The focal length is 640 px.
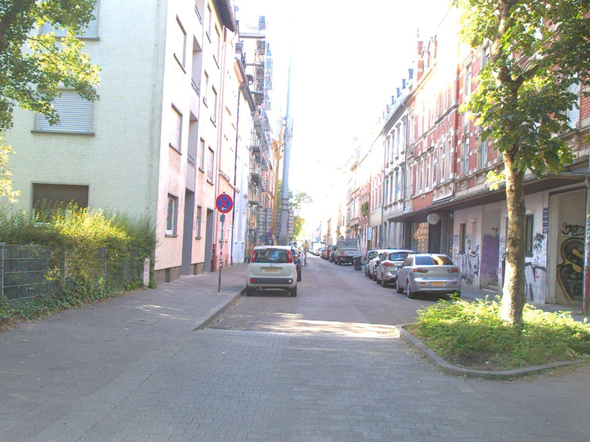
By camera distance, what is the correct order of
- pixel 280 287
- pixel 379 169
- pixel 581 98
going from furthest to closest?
1. pixel 379 169
2. pixel 280 287
3. pixel 581 98

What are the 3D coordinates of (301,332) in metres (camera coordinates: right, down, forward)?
(0.12, 1.98, 11.83)

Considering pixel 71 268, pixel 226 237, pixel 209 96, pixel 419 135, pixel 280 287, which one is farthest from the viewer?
pixel 419 135

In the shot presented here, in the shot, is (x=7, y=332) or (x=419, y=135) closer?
(x=7, y=332)

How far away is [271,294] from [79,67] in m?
10.1

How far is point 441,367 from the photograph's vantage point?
799 cm

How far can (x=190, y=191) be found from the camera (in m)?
25.1

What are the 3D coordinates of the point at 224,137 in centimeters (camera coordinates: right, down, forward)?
(-370, -415, 3303)

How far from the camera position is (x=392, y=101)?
57099mm

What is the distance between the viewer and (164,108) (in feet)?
62.6

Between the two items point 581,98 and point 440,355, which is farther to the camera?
point 581,98

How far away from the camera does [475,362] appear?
835 centimetres

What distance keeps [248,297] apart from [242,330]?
7.55 metres

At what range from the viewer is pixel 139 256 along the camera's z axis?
17395 millimetres

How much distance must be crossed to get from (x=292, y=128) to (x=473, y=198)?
29.3 meters

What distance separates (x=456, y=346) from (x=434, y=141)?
30266mm

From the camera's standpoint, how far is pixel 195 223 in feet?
85.2

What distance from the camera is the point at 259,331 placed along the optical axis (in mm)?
11783

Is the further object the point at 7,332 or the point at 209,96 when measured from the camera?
the point at 209,96

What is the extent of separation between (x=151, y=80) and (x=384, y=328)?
34.6 ft

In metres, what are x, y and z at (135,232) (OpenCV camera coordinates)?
(-4.29, 0.29, 16.96)

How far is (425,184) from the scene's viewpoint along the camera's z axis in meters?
40.7

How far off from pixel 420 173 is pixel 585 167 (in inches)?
970
